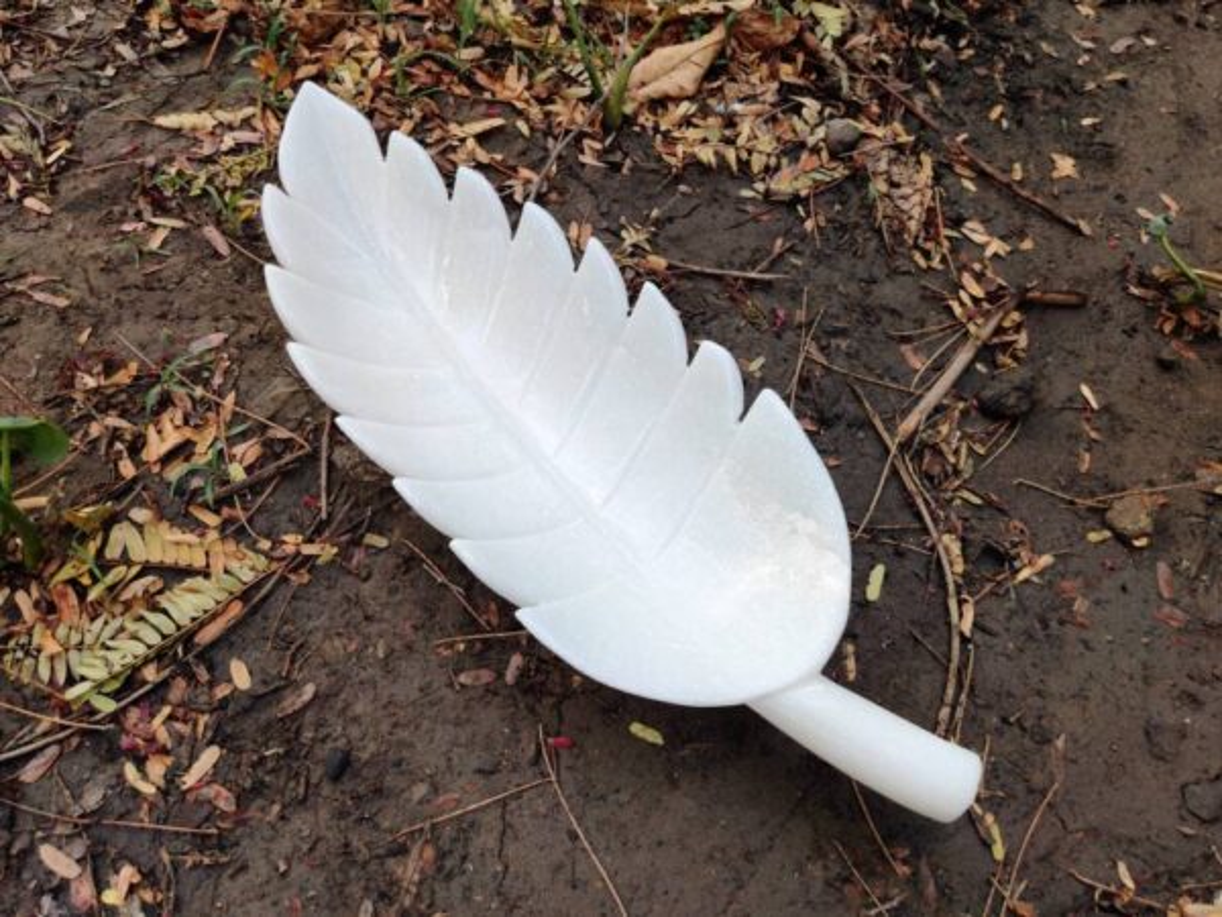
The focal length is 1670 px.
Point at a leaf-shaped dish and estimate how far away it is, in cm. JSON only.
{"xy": [575, 447], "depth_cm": 59.6}
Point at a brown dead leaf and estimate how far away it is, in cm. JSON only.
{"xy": [675, 68], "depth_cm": 75.4}
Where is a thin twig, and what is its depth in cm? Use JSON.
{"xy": [939, 555], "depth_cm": 62.0}
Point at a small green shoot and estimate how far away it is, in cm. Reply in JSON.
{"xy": [1178, 259], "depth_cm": 69.3}
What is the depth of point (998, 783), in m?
0.579
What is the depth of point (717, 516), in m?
0.573
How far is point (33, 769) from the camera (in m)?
0.578
